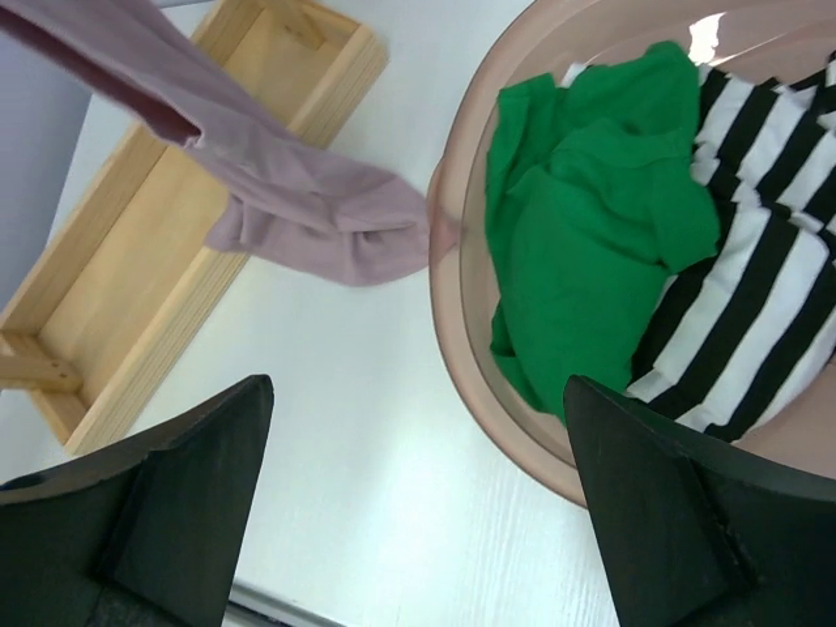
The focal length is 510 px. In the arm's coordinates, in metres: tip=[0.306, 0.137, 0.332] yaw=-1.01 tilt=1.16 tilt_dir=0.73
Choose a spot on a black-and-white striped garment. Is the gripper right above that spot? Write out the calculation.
Black-and-white striped garment: pixel (741, 332)
Spot straight below the gripper: (542, 426)
Offset right in the picture ~ 0.133 m
Offset up in the picture ~ 0.056 m
Picture right, in the arm's axes = (cos(yaw), sin(yaw)) = (cos(-1.01), sin(-1.01)) = (0.532, -0.847)
Picture up, in the arm's axes = (-sin(yaw), cos(yaw)) = (0.847, 0.532)
Move = offset right * picture right + offset up * picture up = 0.133 * (0.532, -0.847) + 0.056 * (0.847, 0.532) = (0.118, -0.083) m
Goal = tip + move = (0.306, 0.137) + (0.118, -0.083) = (0.424, 0.054) m
Distance to move = sqrt(0.118**2 + (-0.083)**2) = 0.144 m
Lined up (within 0.02 m)? 0.144 >= 0.02, so no
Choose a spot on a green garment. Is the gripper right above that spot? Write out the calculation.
Green garment: pixel (598, 212)
Spot straight below the gripper: (542, 426)
Offset right in the picture ~ 0.054 m
Offset up in the picture ~ 0.140 m
Picture right, in the arm's axes = (cos(yaw), sin(yaw)) = (cos(-1.01), sin(-1.01)) = (0.532, -0.847)
Picture up, in the arm's axes = (-sin(yaw), cos(yaw)) = (0.847, 0.532)
Move = offset right * picture right + offset up * picture up = 0.054 * (0.532, -0.847) + 0.140 * (0.847, 0.532) = (0.147, 0.029) m
Goal = tip + move = (0.306, 0.137) + (0.147, 0.029) = (0.453, 0.166) m
Distance to move = sqrt(0.147**2 + 0.029**2) = 0.150 m
Lined up (within 0.02 m)? 0.150 >= 0.02, so no
